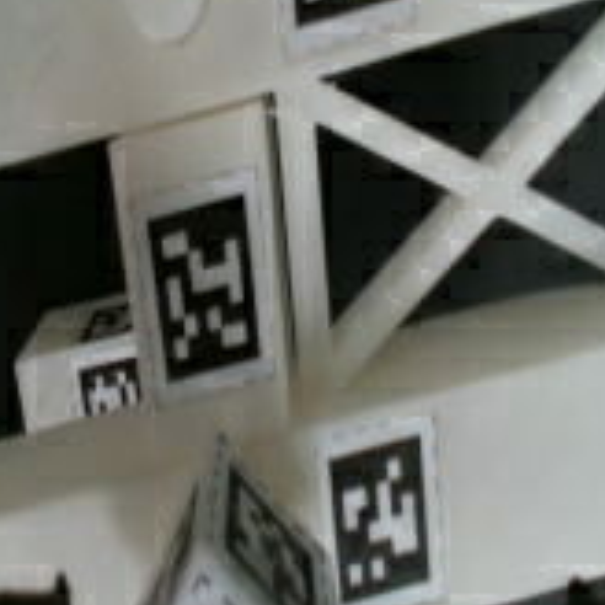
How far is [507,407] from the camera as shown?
0.410 feet

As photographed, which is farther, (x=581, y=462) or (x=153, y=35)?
(x=581, y=462)

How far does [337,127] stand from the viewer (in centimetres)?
12.4

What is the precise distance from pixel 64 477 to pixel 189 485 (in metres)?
0.029

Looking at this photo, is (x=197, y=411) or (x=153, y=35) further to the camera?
(x=197, y=411)

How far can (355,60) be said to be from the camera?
4.52 inches

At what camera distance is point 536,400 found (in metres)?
0.125

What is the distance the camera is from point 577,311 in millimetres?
136

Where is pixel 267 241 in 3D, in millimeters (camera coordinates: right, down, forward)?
(-7, -7, 118)

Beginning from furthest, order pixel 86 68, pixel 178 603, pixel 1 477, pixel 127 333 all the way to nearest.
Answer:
pixel 127 333
pixel 1 477
pixel 86 68
pixel 178 603

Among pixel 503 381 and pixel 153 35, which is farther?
pixel 503 381

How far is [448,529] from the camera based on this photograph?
0.422ft

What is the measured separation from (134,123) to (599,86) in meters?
0.096

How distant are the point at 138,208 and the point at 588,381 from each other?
95mm

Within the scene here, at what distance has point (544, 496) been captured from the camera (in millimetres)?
128

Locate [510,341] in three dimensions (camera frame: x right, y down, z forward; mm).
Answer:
(47, 5, 133)

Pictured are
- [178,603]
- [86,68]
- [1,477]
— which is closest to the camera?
[178,603]

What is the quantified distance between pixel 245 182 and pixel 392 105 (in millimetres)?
116

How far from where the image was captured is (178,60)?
11.2 cm

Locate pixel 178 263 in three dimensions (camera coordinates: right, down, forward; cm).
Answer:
(-2.5, -0.4, 11.8)

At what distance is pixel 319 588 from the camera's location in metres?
0.110

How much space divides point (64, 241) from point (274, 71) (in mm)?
137

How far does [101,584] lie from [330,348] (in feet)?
0.189
